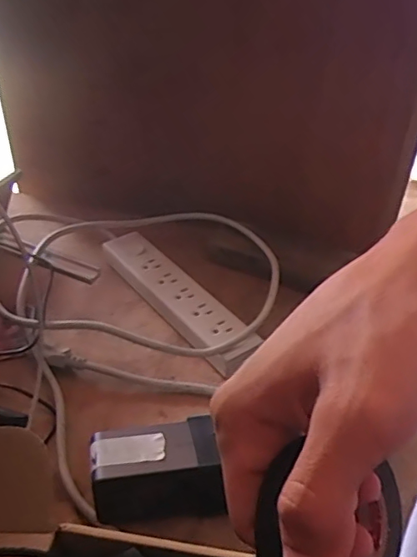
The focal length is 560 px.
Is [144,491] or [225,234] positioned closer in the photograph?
[144,491]

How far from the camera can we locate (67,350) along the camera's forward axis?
54.2 centimetres

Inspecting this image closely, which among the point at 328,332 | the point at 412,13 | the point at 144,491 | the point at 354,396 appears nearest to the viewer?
the point at 354,396

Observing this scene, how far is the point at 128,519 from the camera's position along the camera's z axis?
0.413 m

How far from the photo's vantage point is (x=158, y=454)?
1.320 feet

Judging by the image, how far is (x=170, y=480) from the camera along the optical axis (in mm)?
396

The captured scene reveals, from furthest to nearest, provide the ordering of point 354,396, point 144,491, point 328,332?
point 144,491 → point 328,332 → point 354,396

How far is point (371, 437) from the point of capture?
16.9 cm

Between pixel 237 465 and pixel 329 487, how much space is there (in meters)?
0.045

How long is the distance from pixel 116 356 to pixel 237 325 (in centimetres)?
12.6

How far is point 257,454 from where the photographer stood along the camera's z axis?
0.660ft

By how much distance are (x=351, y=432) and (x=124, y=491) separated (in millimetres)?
270

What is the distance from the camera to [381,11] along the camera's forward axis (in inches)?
23.95

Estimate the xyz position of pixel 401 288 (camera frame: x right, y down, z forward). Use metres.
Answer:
(0.067, 0.004, 0.197)

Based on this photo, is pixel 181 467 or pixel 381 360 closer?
pixel 381 360

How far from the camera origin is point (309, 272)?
658mm

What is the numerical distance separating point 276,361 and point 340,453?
4.2 cm

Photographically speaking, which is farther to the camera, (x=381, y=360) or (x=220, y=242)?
(x=220, y=242)

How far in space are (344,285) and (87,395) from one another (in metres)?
0.371

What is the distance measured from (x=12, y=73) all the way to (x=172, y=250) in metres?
0.283

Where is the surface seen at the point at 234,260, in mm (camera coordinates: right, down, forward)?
(31, -21, 673)

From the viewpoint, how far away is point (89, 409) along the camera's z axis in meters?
0.511

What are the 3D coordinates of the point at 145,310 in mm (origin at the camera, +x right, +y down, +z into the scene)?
(-70, 36, 621)
